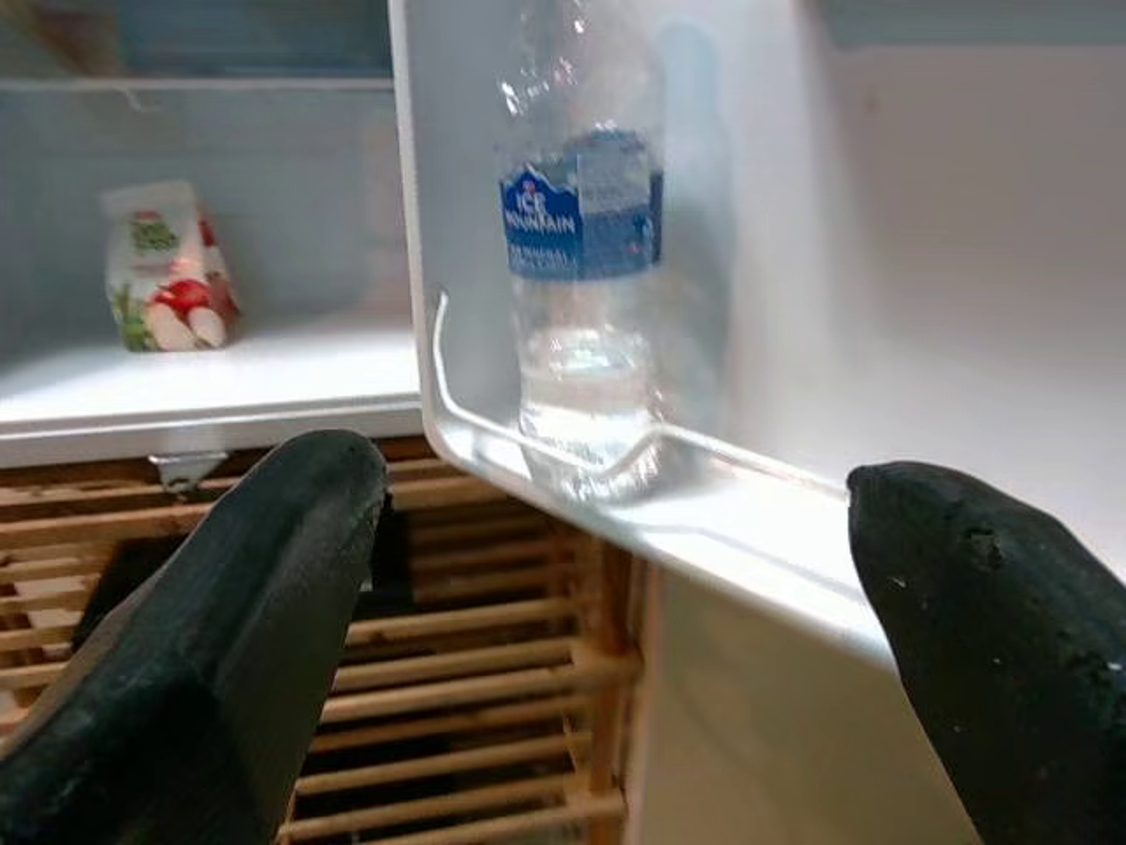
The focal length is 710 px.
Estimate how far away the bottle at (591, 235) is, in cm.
26.0
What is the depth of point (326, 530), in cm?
8.0
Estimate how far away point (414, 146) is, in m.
0.298
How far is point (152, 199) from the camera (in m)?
0.522
